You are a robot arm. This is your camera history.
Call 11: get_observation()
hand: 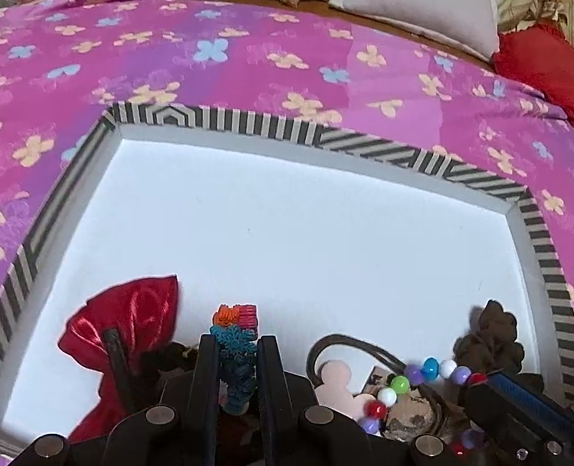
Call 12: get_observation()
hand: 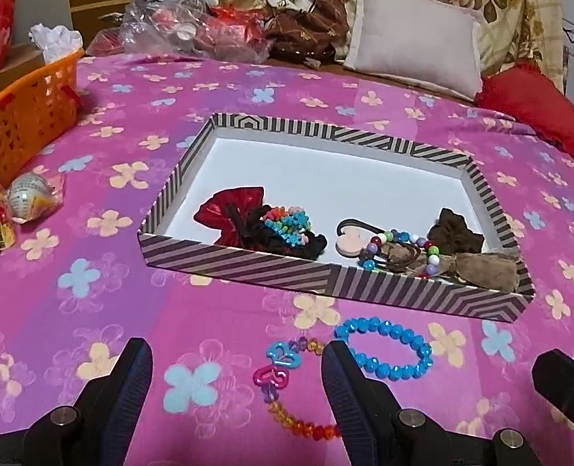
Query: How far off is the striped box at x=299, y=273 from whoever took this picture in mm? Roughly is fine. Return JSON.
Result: {"answer_mm": 258}
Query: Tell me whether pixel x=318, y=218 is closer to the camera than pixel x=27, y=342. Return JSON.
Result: {"answer": false}
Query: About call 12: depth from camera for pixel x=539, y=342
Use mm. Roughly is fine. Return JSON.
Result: {"answer_mm": 258}
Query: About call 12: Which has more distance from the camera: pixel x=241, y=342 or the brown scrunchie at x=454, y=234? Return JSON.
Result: {"answer": "brown scrunchie at x=454, y=234"}
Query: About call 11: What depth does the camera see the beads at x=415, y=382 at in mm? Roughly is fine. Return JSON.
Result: {"answer_mm": 164}
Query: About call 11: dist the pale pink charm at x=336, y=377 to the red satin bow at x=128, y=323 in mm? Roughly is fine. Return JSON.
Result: {"answer_mm": 104}
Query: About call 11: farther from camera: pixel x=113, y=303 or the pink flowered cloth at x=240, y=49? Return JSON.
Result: {"answer": "pink flowered cloth at x=240, y=49"}
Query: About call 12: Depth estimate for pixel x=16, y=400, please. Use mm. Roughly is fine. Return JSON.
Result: {"answer_mm": 172}
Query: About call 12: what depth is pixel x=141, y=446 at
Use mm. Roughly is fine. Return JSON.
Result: {"answer_mm": 171}
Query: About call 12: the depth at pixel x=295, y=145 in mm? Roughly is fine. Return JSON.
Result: {"answer_mm": 434}
